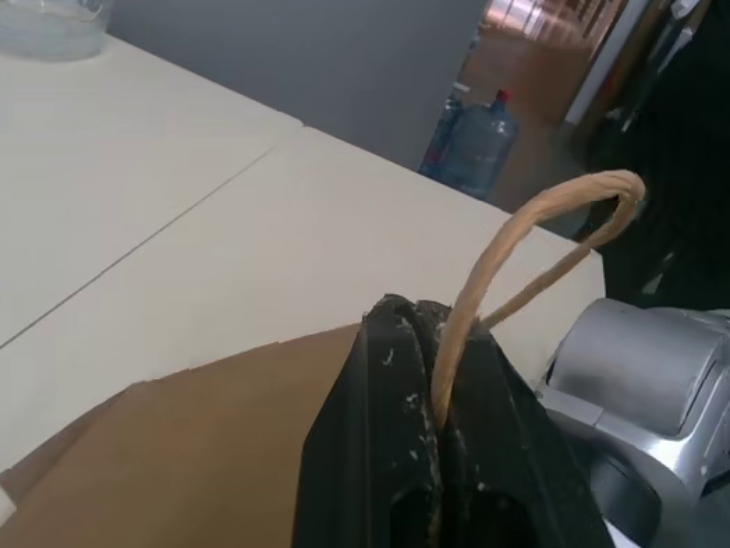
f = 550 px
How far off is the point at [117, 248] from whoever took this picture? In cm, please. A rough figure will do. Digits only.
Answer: 40
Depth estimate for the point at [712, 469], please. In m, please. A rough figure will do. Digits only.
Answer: 0.20
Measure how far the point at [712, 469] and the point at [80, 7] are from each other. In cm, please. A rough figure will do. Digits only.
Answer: 76
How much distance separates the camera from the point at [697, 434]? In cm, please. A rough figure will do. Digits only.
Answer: 20
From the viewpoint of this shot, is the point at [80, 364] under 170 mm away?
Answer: no
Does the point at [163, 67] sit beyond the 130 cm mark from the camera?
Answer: no
